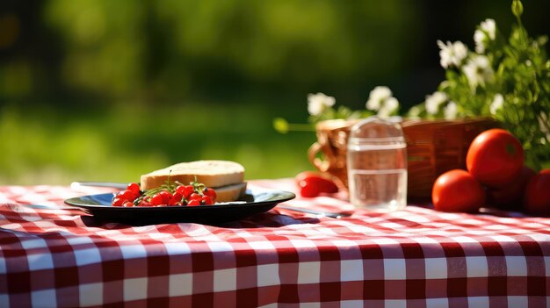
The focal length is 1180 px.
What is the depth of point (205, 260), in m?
1.102
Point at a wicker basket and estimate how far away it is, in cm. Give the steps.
Pixel: (421, 148)
Edge pixels: (308, 152), (496, 125)
Apparent span = sqrt((496 - 308)^2 + (152 - 125)^2) = 190 px
Actual span: about 25.2 cm
Distance from the camera = focal length * actual span / apparent span = 1180 * 25.2 / 190 = 156.5 cm
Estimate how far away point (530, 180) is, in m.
1.458
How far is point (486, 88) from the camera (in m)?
1.630
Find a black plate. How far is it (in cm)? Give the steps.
Pixel: (181, 212)
Edge pixels: (67, 204), (293, 196)
Apparent span = sqrt((293 - 67)^2 + (204 - 196)^2) = 226 px
Actual span: about 24.1 cm
Distance from the camera = focal length * actual span / apparent span = 1180 * 24.1 / 226 = 125.8 cm
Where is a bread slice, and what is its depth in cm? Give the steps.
Pixel: (203, 175)
Edge pixels: (141, 175), (243, 179)
Apparent span = sqrt((243 - 141)^2 + (179 - 175)^2) = 102 px
Actual span: about 12.1 cm
Distance from the camera = focal length * actual span / apparent span = 1180 * 12.1 / 102 = 140.0 cm
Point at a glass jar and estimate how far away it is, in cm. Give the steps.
Pixel: (377, 165)
Edge pixels: (374, 117), (379, 211)
Apparent span = sqrt((379 - 374)^2 + (211 - 117)^2) = 94 px
Actual span: about 12.0 cm
Distance from the camera = focal length * actual span / apparent span = 1180 * 12.0 / 94 = 150.6 cm
